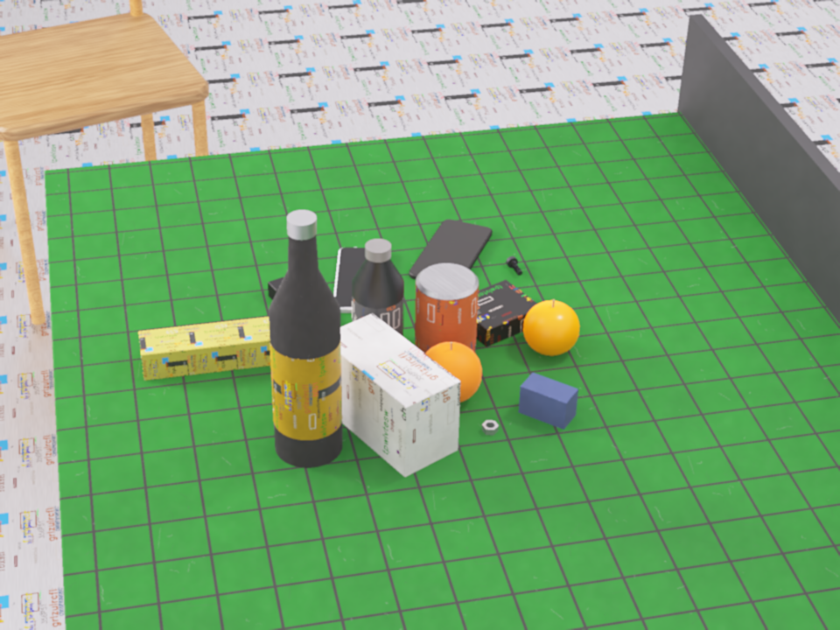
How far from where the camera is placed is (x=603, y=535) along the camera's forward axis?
5.316 ft

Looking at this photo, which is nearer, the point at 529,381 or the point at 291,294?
the point at 291,294

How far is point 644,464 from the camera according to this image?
1.714 metres

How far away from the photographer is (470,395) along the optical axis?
1776mm

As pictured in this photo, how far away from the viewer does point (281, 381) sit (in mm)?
1639

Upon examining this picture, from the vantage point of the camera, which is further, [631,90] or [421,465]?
[631,90]

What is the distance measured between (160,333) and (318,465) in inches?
10.91

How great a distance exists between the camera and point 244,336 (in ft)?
6.006

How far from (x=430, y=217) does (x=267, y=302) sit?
29.5 cm

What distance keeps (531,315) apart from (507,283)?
10.9 cm

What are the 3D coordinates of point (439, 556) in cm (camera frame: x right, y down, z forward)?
(2.0, 25.0, 159.0)

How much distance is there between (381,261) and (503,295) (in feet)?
0.757

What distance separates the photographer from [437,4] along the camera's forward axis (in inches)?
178.03

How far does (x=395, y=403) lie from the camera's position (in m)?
1.647

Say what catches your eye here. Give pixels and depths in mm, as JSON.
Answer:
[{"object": "block", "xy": [548, 401], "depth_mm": 1750}]

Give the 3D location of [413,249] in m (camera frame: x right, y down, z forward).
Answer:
(-0.009, -0.087, 2.060)

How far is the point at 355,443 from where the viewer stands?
1734 millimetres
